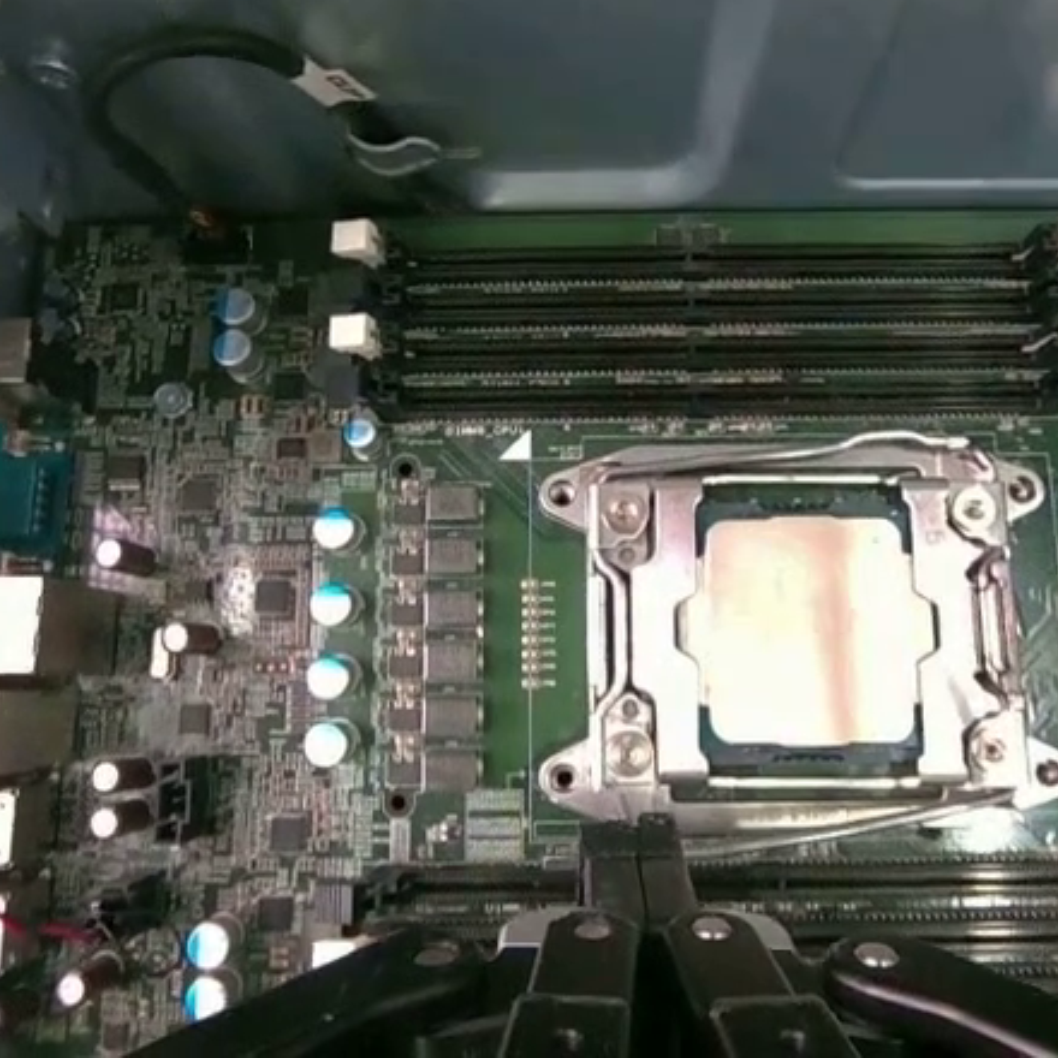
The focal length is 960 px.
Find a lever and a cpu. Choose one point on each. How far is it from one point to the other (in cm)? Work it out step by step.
Lever: at (883, 821), depth: about 18.0 cm
Cpu: at (811, 638), depth: about 18.1 cm
Gap in the image plane: about 3.7 cm
Depth gap = 18.1 - 18.0 = 0.1 cm
Straight-line distance = sqrt(gap in the image plane^2 + depth gap^2) = sqrt(3.7^2 + 0.1^2) = 3.7 cm
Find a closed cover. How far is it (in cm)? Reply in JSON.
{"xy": [628, 628], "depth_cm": 18.5}
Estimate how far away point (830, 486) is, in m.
0.191
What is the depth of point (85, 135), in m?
0.167
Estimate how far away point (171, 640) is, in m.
0.179
